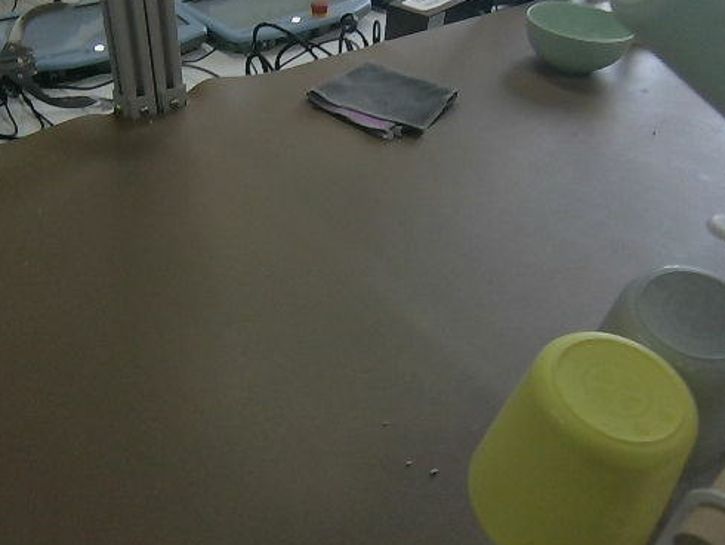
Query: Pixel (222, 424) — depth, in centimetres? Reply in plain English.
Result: From where the picture was taken, pixel (222, 424) is about 40.9 cm away.
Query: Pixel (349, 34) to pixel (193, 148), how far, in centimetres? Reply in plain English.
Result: The Euclidean distance from pixel (349, 34) to pixel (193, 148) measures 61.7 cm.
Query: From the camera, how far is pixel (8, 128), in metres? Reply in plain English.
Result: The camera is separated from pixel (8, 128) by 0.833 m.
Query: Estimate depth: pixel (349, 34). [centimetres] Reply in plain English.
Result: Looking through the camera, pixel (349, 34) is about 116.5 cm away.
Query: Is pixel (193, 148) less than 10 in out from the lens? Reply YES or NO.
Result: NO.
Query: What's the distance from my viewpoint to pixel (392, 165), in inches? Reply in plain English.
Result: From the viewpoint of this photo, pixel (392, 165) is 25.5 in away.
